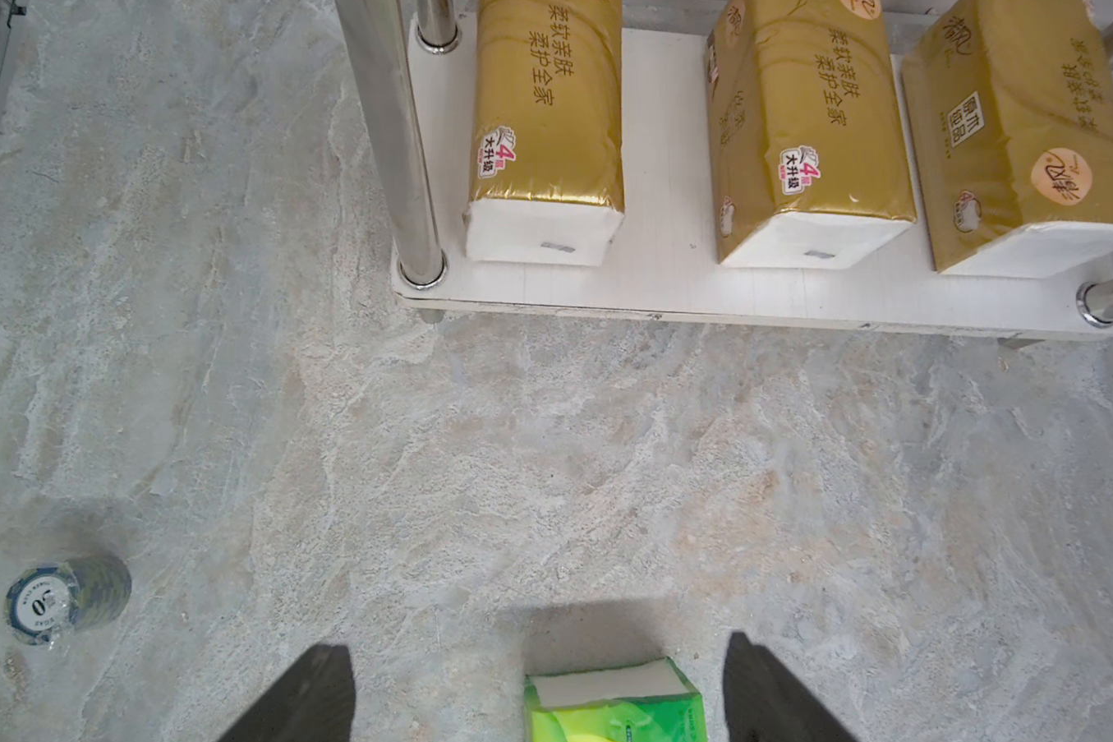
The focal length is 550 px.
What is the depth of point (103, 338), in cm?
36.9
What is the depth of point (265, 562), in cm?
34.7
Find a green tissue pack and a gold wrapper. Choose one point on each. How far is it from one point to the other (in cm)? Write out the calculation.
Green tissue pack: at (615, 725), depth: about 28.8 cm
Gold wrapper: at (549, 20), depth: about 29.1 cm
Difference in the image plane: about 34.8 cm
Depth difference = 29.1 - 28.8 = 0.3 cm
Straight-line distance = sqrt(difference in the image plane^2 + depth difference^2) = sqrt(34.8^2 + 0.3^2) = 34.8 cm
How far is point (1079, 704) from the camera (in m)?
0.38
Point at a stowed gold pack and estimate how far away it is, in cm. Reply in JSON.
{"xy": [1032, 185], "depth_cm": 30.2}
